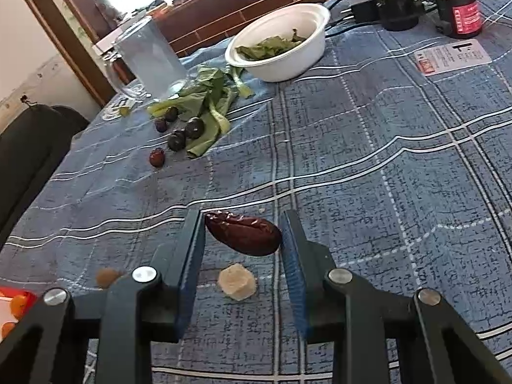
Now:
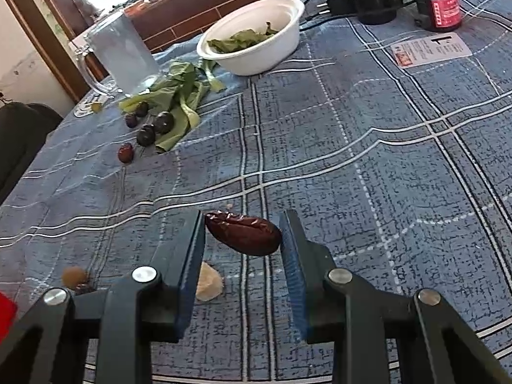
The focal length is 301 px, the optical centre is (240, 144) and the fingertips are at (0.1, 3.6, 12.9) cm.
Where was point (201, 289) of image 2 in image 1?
[236, 289]
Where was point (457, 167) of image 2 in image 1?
[476, 174]
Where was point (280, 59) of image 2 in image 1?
[307, 66]
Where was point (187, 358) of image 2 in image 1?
[221, 354]
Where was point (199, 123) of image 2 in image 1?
[230, 129]
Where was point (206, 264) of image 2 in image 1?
[241, 265]
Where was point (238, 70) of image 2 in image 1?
[266, 76]
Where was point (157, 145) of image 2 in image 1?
[188, 150]
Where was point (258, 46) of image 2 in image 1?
[287, 53]
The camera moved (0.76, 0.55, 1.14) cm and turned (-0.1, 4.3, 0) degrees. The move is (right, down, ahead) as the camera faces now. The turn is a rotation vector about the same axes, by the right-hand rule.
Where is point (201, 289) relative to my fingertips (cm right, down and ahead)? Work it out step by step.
Match in image 1: (236, 289)
Lens distortion: too large to triangulate
Estimated depth ≈ 16.7 cm
Right of the camera ≈ -2.3 cm
Down from the camera ≈ 8.8 cm
From the fingertips = (right, down, depth) − fingertips = (-2.3, 8.8, 16.7) − (0.1, 3.6, 12.9) = (-2.4, 5.2, 3.8) cm
Would the fingertips close on that exact spot? no
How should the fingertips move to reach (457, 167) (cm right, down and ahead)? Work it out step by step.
Match in image 1: (476, 174)
Lens distortion: too large to triangulate
Estimated depth ≈ 15.9 cm
Right of the camera ≈ 14.2 cm
Down from the camera ≈ 1.5 cm
From the fingertips = (right, down, depth) − fingertips = (14.2, 1.5, 15.9) − (0.1, 3.6, 12.9) = (14.1, -2.1, 3.0) cm
Would the fingertips close on that exact spot? no
